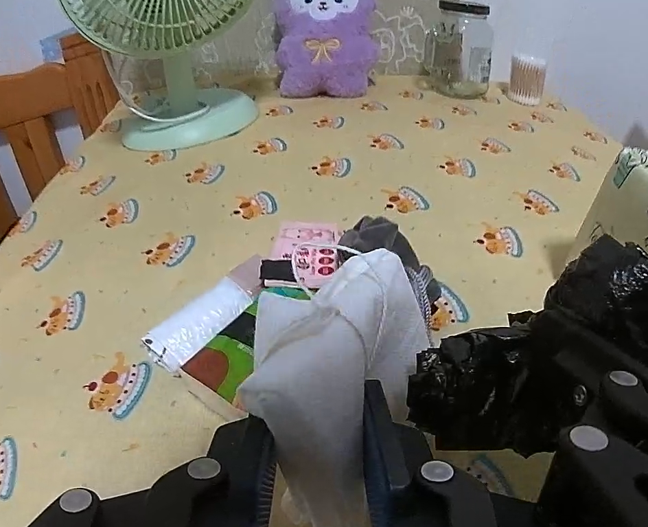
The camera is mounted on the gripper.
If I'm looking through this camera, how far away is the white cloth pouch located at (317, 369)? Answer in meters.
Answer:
It's about 0.097 meters away.
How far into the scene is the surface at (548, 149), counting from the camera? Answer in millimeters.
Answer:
Estimated at 419 millimeters.
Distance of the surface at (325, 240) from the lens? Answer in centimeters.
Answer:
Its depth is about 27.3 centimeters.
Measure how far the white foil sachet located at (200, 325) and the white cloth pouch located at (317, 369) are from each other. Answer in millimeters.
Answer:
I'd say 125 millimeters.
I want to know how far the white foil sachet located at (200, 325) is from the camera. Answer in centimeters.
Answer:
Somewhere near 20.6 centimeters.
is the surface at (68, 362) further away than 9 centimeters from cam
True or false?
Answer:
True
